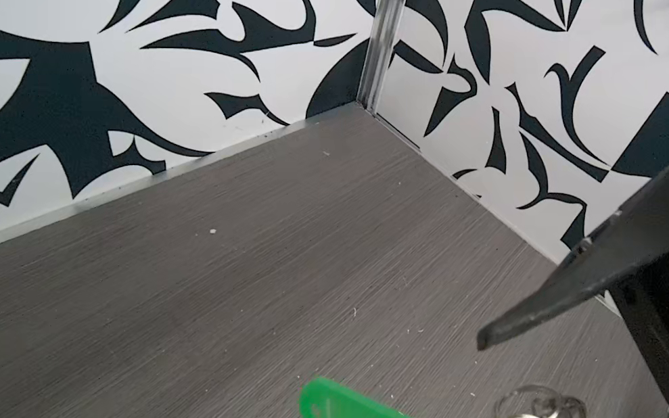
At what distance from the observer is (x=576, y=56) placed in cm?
63.2

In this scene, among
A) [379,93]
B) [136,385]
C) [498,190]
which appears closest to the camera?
[136,385]

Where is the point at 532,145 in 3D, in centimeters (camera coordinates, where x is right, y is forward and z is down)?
(34.3, 73.3, -10.4)

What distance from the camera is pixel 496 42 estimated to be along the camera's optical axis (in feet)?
2.366

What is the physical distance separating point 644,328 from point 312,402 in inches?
5.03

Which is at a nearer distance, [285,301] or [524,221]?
[285,301]

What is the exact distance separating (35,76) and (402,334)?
482mm

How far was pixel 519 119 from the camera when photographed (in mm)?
735

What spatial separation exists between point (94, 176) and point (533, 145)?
2.130 ft

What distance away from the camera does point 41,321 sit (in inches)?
20.60

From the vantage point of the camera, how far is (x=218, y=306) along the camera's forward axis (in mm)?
562

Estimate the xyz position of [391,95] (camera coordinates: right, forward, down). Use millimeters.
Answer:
(126, 932, -218)

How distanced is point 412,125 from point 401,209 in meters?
0.249

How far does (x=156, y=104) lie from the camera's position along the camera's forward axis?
0.657 metres

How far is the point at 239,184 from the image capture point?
2.324 ft

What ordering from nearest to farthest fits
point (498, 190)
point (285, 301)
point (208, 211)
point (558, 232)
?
point (285, 301)
point (208, 211)
point (558, 232)
point (498, 190)

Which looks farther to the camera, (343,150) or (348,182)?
(343,150)

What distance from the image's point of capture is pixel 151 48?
611mm

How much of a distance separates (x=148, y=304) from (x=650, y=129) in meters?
0.690

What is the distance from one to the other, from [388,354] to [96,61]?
461mm

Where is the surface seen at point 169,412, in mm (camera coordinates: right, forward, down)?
(-153, 475, 186)

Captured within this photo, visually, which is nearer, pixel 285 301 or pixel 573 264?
pixel 573 264

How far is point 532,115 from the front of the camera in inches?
28.19
